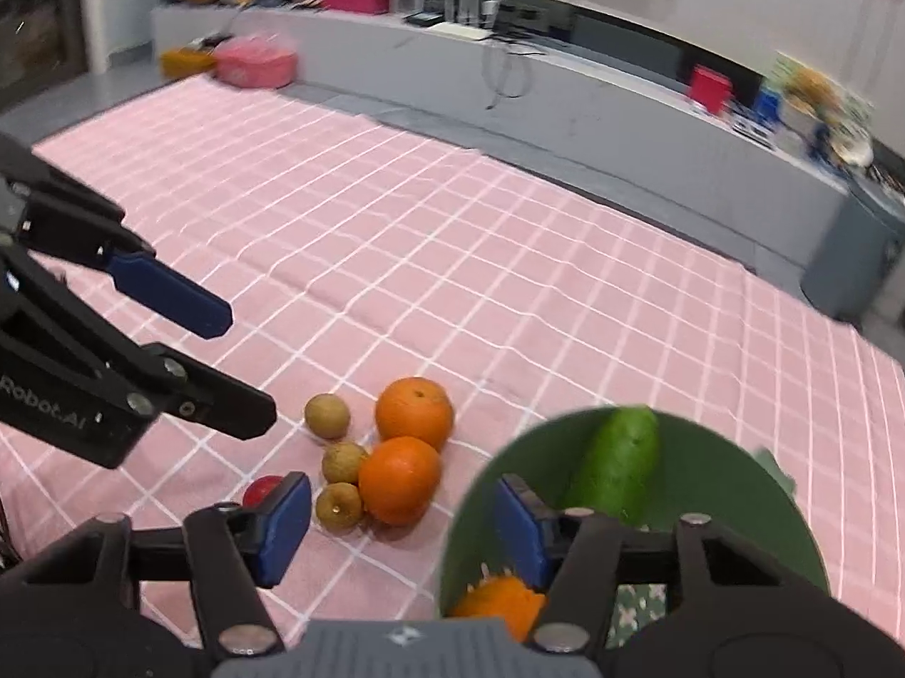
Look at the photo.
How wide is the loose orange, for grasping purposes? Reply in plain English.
The width of the loose orange is 3.9cm.
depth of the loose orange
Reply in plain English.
The camera is separated from the loose orange by 25.6cm.
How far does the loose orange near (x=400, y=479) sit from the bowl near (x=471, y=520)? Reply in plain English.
A straight line from the bowl to the loose orange would be 5.2cm long.
